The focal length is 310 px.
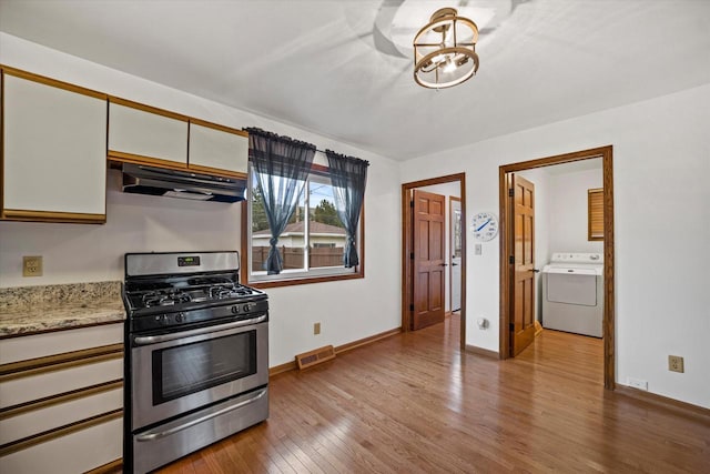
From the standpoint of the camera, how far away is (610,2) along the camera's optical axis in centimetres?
155

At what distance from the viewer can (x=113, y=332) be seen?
1.70 metres

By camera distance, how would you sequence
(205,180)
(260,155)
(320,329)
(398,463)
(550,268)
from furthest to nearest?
(550,268), (320,329), (260,155), (205,180), (398,463)

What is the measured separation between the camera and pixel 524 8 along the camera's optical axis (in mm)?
1585

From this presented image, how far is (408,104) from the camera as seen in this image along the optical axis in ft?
8.84

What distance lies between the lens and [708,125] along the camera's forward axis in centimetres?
233

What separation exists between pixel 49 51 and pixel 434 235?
4.47m

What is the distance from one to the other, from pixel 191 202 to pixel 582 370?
157 inches

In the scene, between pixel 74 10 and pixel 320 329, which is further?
pixel 320 329

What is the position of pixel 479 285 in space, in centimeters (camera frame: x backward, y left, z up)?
(-364, -146, -57)

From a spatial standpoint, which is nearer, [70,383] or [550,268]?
[70,383]

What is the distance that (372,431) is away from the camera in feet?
6.99

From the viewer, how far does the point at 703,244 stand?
234 centimetres

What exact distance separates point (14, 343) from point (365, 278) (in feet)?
10.1

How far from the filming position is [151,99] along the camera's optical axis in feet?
7.70

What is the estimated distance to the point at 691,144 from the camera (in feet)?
7.86

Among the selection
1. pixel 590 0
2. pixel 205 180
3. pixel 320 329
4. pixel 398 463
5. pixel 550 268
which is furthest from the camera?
pixel 550 268

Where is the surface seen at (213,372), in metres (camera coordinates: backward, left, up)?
(-2.02, 0.92, -0.88)

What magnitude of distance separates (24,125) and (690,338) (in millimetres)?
4581

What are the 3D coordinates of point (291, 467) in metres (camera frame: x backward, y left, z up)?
(-1.80, 0.37, -1.33)

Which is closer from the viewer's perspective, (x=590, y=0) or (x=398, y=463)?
(x=590, y=0)

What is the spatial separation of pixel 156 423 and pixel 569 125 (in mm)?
4024

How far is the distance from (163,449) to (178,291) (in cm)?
95
